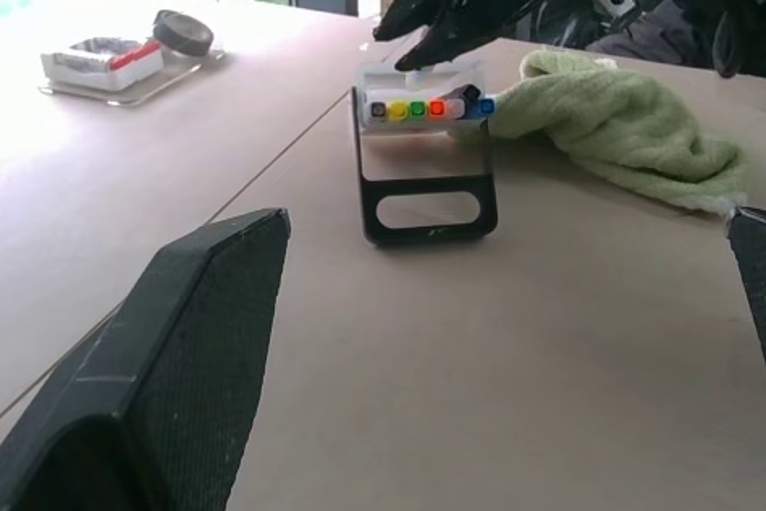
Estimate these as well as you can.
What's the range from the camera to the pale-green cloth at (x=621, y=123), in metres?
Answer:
0.425 m
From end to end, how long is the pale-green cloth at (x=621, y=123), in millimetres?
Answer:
162 mm
